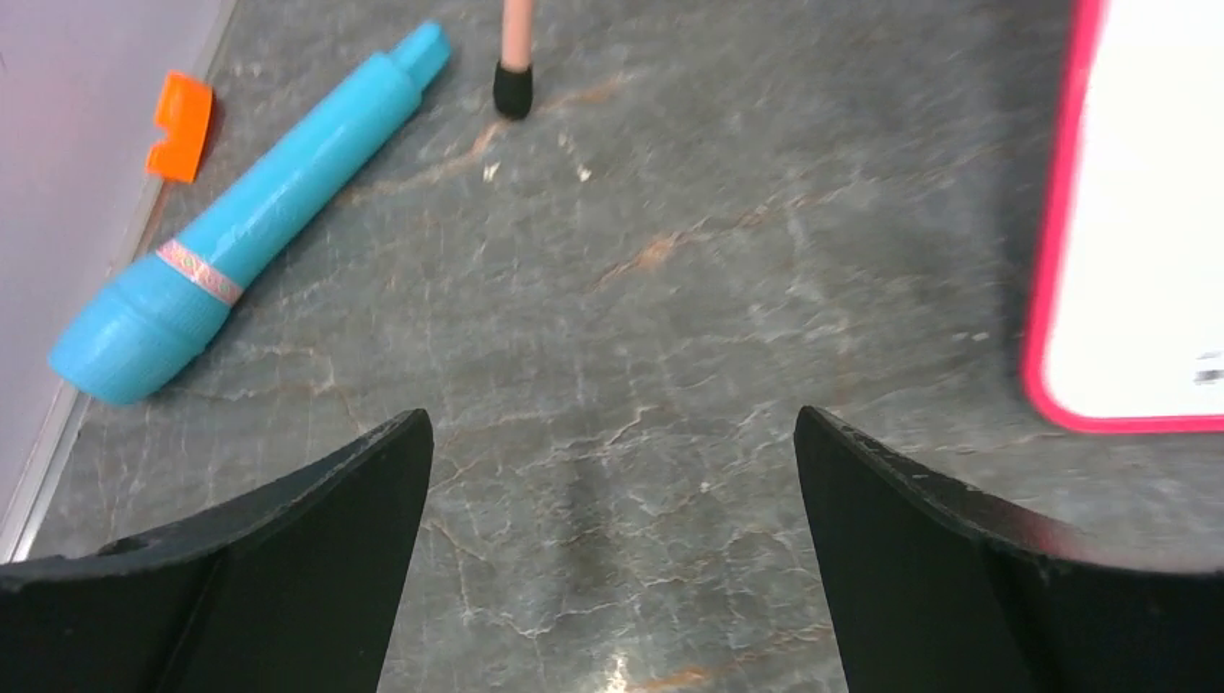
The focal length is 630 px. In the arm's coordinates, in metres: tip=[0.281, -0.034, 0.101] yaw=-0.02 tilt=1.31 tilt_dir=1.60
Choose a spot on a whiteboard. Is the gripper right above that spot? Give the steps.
Whiteboard: pixel (1123, 350)
Going straight down, the gripper lands at: (659, 501)
Offset right in the image ≈ 0.151 m
Offset up in the image ≈ 0.034 m
Image right, in the arm's axes = (cos(yaw), sin(yaw)) = (cos(-0.02), sin(-0.02)) = (1.000, -0.020)
Image up, in the arm's axes = (-sin(yaw), cos(yaw)) = (0.020, 1.000)
Move = offset right * image right + offset up * image up = 0.151 * (1.000, -0.020) + 0.034 * (0.020, 1.000) = (0.152, 0.031) m
New position = tip + move = (0.281, -0.034) + (0.152, 0.031) = (0.433, -0.003) m
Length of the move = sqrt(0.152^2 + 0.031^2) = 0.155 m
Lined up (within 0.02 m)? 0.155 >= 0.02, so no
